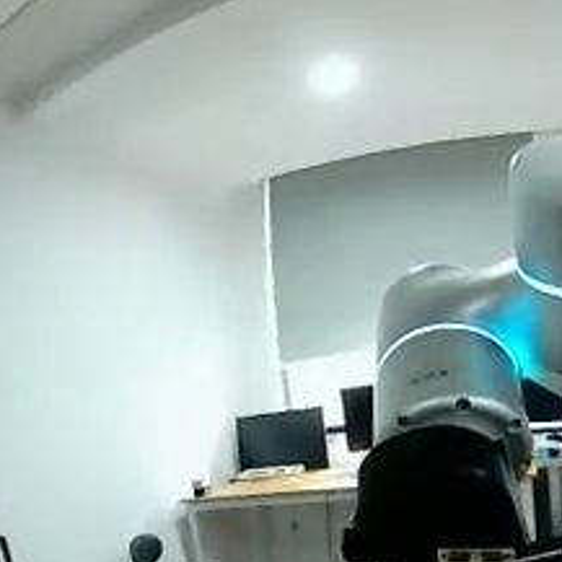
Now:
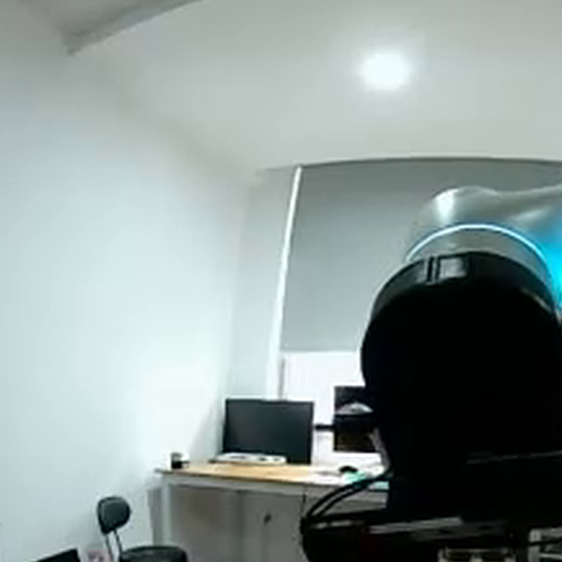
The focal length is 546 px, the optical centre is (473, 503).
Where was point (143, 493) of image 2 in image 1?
[171, 525]
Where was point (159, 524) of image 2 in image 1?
[191, 552]
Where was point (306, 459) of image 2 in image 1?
[324, 463]
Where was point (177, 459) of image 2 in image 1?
[199, 487]
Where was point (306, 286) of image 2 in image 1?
[295, 295]
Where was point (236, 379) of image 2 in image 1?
[243, 396]
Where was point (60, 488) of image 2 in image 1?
[92, 536]
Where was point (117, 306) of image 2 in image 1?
[114, 352]
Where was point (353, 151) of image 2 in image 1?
[317, 156]
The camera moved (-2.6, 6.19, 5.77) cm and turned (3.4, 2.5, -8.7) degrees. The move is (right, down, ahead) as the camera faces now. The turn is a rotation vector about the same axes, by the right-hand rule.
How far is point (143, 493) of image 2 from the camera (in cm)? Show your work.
In image 1: (171, 525)
Lens distortion: too large to triangulate
Depth by eye ≈ 237.5 cm
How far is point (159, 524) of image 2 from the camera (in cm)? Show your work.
In image 1: (191, 552)
Lens distortion: too large to triangulate
Depth by eye ≈ 250.5 cm
